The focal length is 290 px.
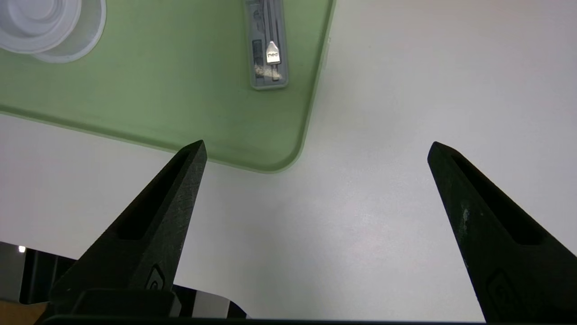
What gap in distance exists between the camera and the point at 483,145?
0.924 ft

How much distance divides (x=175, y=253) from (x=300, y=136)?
21.3 centimetres

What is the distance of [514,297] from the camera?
6.9 cm

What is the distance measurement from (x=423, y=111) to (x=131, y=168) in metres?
0.30

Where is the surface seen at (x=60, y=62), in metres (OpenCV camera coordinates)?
(-0.233, -0.103, 0.293)

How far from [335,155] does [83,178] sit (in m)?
0.27

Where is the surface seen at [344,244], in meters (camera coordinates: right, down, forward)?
(0.054, 0.082, 0.299)

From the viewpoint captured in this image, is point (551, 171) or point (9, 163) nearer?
point (551, 171)

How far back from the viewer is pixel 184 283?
0.31m

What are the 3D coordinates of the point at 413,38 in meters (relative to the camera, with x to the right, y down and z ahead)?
(0.116, -0.119, 0.276)

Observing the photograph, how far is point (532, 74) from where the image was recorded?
0.898 ft

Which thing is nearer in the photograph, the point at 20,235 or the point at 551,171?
the point at 551,171

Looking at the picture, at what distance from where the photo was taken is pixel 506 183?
0.28 meters

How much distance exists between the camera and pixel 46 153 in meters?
0.31

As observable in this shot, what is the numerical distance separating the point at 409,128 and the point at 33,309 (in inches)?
23.42

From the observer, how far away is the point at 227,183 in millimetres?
299

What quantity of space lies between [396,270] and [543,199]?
0.16m

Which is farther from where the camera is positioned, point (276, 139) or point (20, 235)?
point (20, 235)

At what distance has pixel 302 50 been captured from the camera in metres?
0.28

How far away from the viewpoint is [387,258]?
0.30 meters

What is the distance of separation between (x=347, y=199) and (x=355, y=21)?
171 mm
